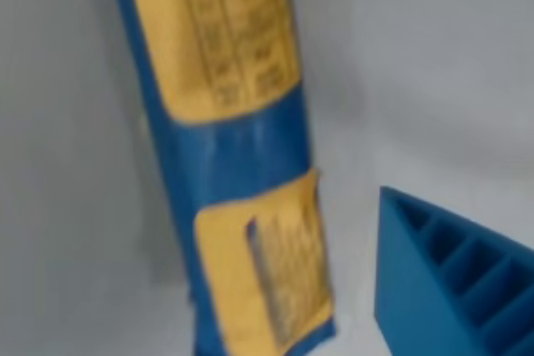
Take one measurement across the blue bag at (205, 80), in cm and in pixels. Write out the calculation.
Actual size ≈ 3.8 cm
Endpoints: (142, 93), (299, 61)
Size in pixels = √((299 - 142)² + (93 - 61)²) = 160 px
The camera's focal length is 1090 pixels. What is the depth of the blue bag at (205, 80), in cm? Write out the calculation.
Depth = focal length × actual size / size in pixels = 1090 × 3.8 / 160 = 25.9 cm
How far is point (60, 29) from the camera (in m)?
0.27
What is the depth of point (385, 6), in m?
0.27
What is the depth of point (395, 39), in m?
0.27
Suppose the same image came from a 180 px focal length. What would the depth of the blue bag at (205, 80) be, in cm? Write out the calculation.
Depth = focal length × actual size / size in pixels = 180 × 3.8 / 160 = 4.3 cm
